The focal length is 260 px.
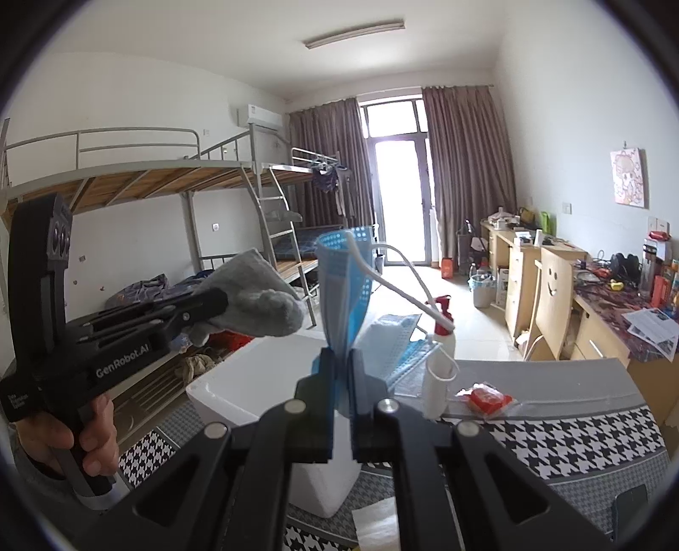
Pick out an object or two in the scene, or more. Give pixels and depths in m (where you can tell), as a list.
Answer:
- white foam box (238,389): 0.296 m
- houndstooth tablecloth (572,436)
- blue face mask (343,292): 0.105 m

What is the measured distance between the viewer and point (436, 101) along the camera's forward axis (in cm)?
277.2

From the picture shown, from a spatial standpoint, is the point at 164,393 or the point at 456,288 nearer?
the point at 164,393

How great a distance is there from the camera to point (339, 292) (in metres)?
0.11

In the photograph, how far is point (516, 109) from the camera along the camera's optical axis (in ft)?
6.50

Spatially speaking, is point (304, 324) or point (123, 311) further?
point (304, 324)

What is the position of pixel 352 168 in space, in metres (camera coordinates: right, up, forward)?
(0.190, 1.770, 3.550)

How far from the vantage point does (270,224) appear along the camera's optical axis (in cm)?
213.0

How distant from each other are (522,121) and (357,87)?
2443 mm

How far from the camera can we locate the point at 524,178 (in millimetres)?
2354

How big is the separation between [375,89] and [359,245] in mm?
4186

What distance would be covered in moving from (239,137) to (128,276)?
1.54 meters

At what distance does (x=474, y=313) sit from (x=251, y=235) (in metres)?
2.79

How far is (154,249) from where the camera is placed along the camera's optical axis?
1.95 m

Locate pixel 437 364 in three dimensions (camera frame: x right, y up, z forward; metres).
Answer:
(0.133, -0.104, 0.329)

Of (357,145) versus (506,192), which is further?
(357,145)

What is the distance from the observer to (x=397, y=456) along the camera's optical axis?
60 millimetres

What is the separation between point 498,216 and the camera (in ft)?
8.15
